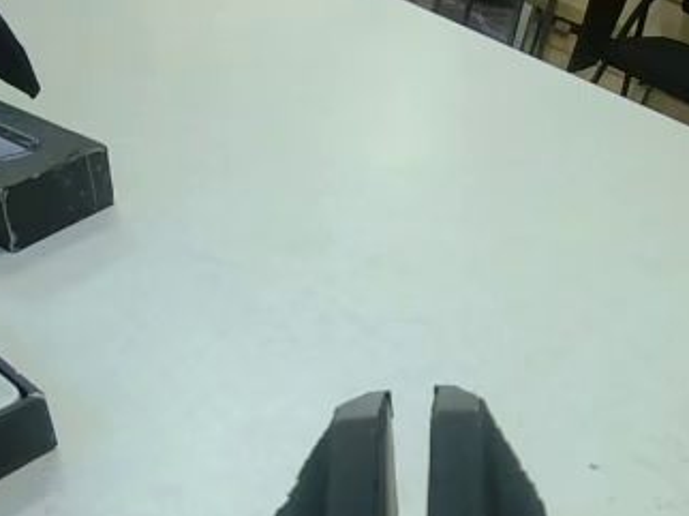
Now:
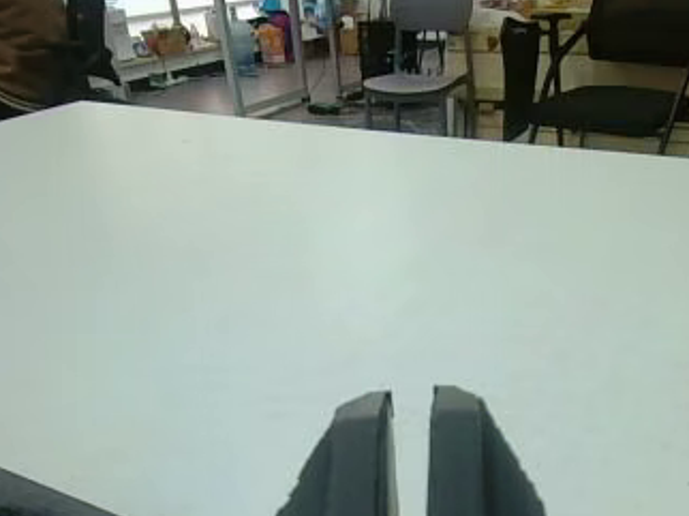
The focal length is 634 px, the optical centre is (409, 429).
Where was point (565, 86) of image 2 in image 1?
[648, 31]
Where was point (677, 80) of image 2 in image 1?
out of view
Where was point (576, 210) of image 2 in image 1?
[597, 162]
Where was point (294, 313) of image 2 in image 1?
[273, 179]
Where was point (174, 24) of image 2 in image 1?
out of view
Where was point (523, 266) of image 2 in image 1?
[522, 203]
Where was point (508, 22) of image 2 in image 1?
out of view
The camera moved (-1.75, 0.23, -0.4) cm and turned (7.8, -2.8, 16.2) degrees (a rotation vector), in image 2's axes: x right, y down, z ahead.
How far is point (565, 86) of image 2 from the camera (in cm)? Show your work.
Match in image 1: (648, 31)
Lens distortion: small
With the camera's turn undone = (648, 31) rotated by (-7.8, 2.8, -16.2) degrees = (561, 87)
Parallax in x = 561 - 565 = -4 px, too small to triangulate
Depth ≈ 239.9 cm
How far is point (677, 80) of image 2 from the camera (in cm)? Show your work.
Match in image 1: out of view, so can't triangulate
Depth ≈ 223.2 cm
